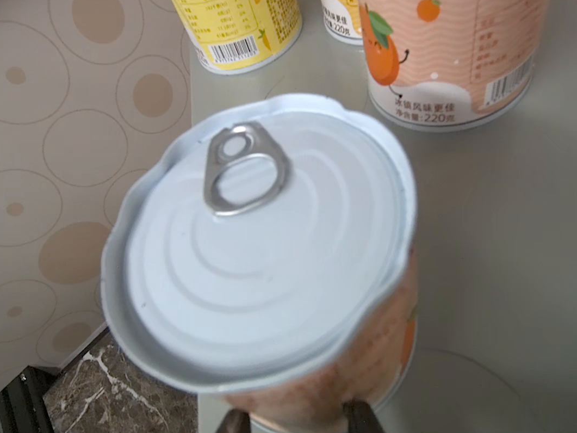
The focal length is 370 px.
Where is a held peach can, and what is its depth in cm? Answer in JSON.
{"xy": [262, 260], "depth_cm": 8.0}
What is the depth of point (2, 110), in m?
0.41
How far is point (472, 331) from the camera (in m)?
0.12
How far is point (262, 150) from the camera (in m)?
0.10
